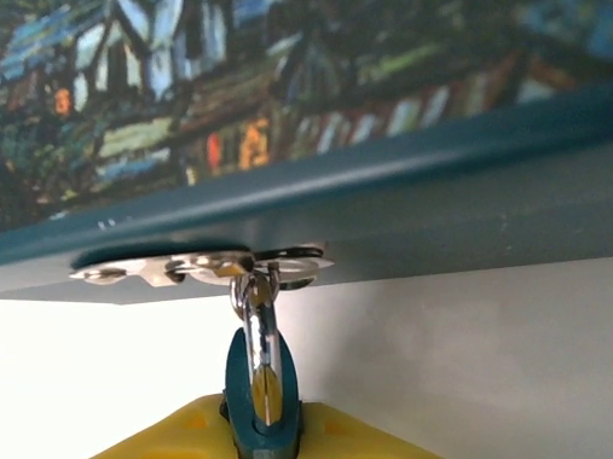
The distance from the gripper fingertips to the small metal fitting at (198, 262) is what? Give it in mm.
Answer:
~49mm.
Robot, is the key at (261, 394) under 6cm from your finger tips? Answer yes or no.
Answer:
Yes.
